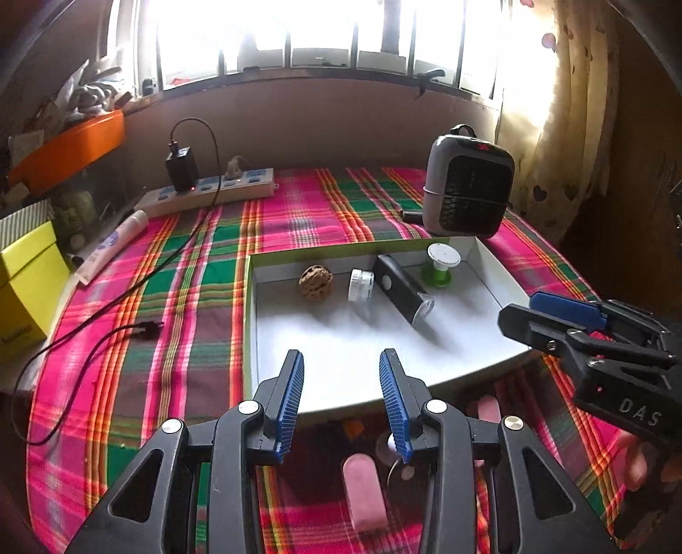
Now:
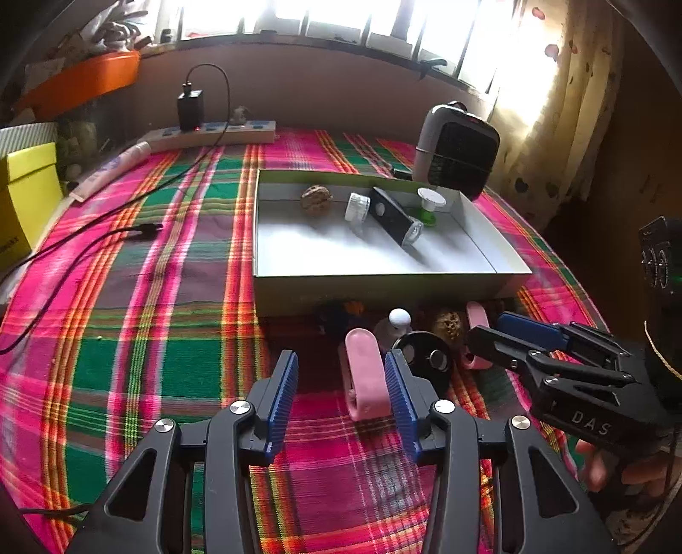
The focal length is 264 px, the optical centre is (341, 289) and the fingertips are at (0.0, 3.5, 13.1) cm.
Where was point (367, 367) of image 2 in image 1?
[364, 494]
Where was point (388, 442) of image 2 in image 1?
[388, 542]
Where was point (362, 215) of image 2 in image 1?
[367, 293]
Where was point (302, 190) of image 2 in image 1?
[300, 272]
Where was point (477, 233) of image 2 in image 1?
[497, 287]
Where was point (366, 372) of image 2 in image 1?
[363, 498]
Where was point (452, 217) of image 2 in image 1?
[469, 266]
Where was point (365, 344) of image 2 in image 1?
[363, 471]
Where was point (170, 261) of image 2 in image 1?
[174, 368]
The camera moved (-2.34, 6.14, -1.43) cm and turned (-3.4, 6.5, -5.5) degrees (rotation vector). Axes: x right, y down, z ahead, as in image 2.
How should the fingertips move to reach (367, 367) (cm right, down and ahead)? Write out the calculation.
Match in image 1: (364, 494)
Lens distortion: too large to triangulate
Estimated depth: about 12.7 cm
Right of the camera: about 1.3 cm
Down from the camera: about 3.9 cm
From the fingertips = (right, down, depth) - fingertips = (1.3, 3.9, 12.7) - (0.0, 3.5, 13.1) = (1.3, 0.4, -0.4) cm
Between the fingers? yes
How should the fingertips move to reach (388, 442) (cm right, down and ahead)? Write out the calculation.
Match in image 1: (388, 542)
Lens distortion: too large to triangulate
Estimated depth: about 12.2 cm
Right of the camera: about 2.6 cm
Down from the camera: about 8.2 cm
From the fingertips = (right, down, depth) - fingertips = (2.6, 8.2, 12.2) - (0.0, 3.5, 13.1) = (2.6, 4.7, -0.9) cm
Between the fingers? no
